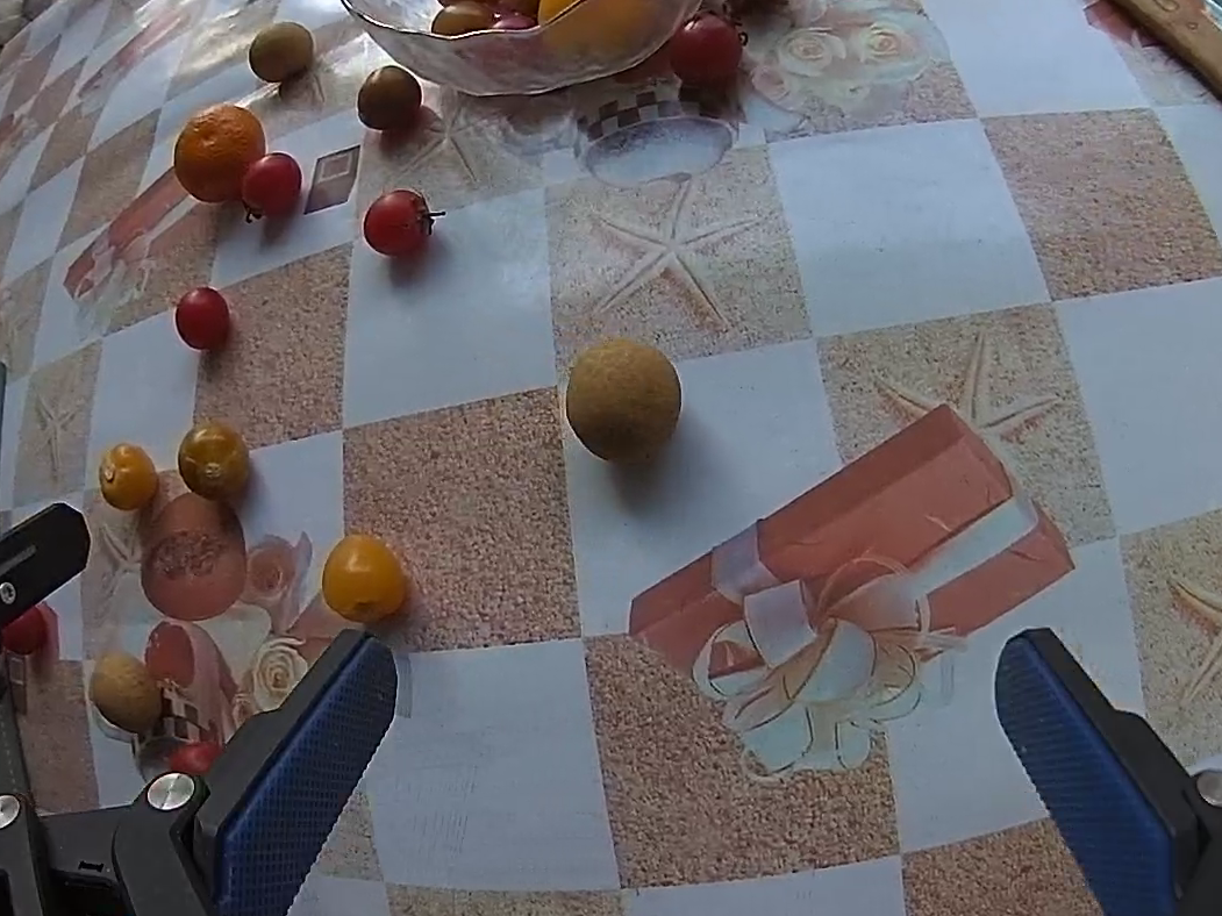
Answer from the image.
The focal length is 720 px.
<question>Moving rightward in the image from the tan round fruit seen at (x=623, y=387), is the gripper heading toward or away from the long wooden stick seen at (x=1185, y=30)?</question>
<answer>toward</answer>
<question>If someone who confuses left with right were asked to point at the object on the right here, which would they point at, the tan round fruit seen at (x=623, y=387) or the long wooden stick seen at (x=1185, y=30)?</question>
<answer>the tan round fruit</answer>
